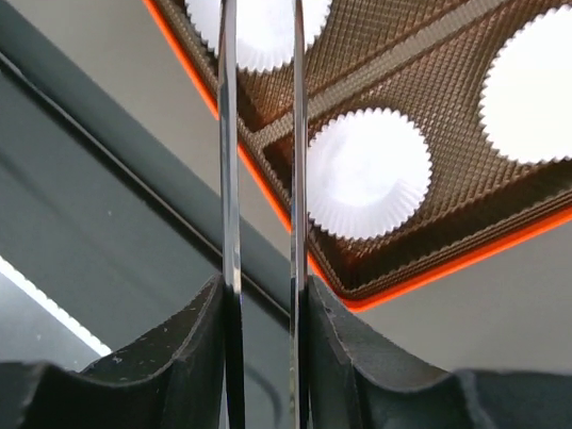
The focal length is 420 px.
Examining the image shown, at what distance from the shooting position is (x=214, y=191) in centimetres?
28.4

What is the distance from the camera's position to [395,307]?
28.7cm

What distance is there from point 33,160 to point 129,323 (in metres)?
0.137

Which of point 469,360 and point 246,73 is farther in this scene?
point 469,360

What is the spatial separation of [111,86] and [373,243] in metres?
0.197

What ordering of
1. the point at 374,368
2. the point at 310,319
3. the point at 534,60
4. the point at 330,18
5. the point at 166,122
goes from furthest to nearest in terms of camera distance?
the point at 166,122
the point at 330,18
the point at 534,60
the point at 310,319
the point at 374,368

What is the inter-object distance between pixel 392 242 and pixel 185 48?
0.531ft

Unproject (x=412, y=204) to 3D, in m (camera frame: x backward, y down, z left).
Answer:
(-0.234, -0.005, -0.071)

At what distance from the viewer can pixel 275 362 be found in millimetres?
310

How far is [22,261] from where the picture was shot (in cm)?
31.0

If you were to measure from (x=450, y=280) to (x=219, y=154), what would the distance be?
0.566 feet

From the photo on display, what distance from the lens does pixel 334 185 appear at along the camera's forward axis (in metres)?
0.235

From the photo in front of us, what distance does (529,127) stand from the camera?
217mm

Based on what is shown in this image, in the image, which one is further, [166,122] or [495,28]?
[166,122]

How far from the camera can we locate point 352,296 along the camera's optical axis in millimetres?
235

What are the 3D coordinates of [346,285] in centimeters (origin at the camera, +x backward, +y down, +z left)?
(-24.0, 4.1, -3.5)

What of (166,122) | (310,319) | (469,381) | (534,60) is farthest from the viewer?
(166,122)

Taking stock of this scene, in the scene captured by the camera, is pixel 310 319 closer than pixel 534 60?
Yes

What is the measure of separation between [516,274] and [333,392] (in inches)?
9.27

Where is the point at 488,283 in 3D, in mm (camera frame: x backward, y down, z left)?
(-273, 45, -132)

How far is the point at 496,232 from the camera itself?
215 mm

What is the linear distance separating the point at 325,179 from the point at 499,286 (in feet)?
0.460

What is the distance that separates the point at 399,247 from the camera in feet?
0.825
